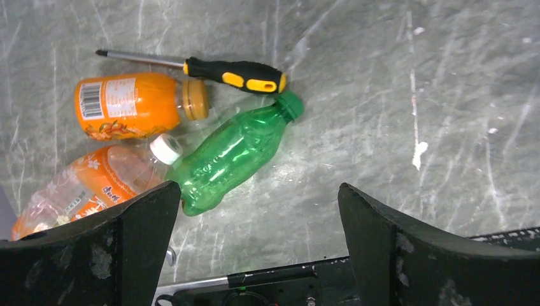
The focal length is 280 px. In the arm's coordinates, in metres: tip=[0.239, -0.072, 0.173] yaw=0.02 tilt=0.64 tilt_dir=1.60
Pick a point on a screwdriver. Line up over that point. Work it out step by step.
Screwdriver: at (253, 76)
Spot straight below the gripper: (264, 140)
Gap right in the picture ≈ -0.011 m
Gap up in the picture ≈ 0.061 m
Picture right, in the arm's axes = (cos(yaw), sin(yaw)) = (cos(0.02), sin(0.02)) = (1.000, 0.020)
Picture up, in the arm's axes = (-sin(yaw), cos(yaw)) = (-0.020, 1.000)
Move = gap right × picture right + gap up × picture up = -0.011 × (1.000, 0.020) + 0.061 × (-0.020, 1.000) = (-0.012, 0.061) m
Goal = tip + move = (0.239, -0.072) + (-0.012, 0.061) = (0.227, -0.011) m
Distance to move = √((-0.012)² + 0.061²) = 0.062 m
Lined up to begin with (within 0.02 m)? 0.062 ≥ 0.02, so no
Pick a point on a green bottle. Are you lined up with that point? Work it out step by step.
Green bottle: at (239, 148)
Spot straight below the gripper: (264, 140)
Gap right in the picture ≈ -0.024 m
Gap up in the picture ≈ -0.007 m
Picture right, in the arm's axes = (cos(yaw), sin(yaw)) = (cos(0.02), sin(0.02)) = (1.000, 0.020)
Picture up, in the arm's axes = (-sin(yaw), cos(yaw)) = (-0.020, 1.000)
Move = gap right × picture right + gap up × picture up = -0.024 × (1.000, 0.020) + (-0.007) × (-0.020, 1.000) = (-0.024, -0.007) m
Goal = tip + move = (0.239, -0.072) + (-0.024, -0.007) = (0.215, -0.079) m
Distance to move = √((-0.024)² + (-0.007)²) = 0.025 m
Lined up (within 0.02 m)? 0.025 ≥ 0.02, so no
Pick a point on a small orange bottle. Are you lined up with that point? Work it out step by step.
Small orange bottle: at (130, 105)
Spot straight below the gripper: (264, 140)
Gap right in the picture ≈ -0.121 m
Gap up in the picture ≈ 0.034 m
Picture right, in the arm's axes = (cos(yaw), sin(yaw)) = (cos(0.02), sin(0.02)) = (1.000, 0.020)
Picture up, in the arm's axes = (-sin(yaw), cos(yaw)) = (-0.020, 1.000)
Move = gap right × picture right + gap up × picture up = -0.121 × (1.000, 0.020) + 0.034 × (-0.020, 1.000) = (-0.122, 0.032) m
Goal = tip + move = (0.239, -0.072) + (-0.122, 0.032) = (0.117, -0.040) m
Distance to move = √((-0.122)² + 0.032²) = 0.126 m
Lined up (within 0.02 m)? 0.126 ≥ 0.02, so no
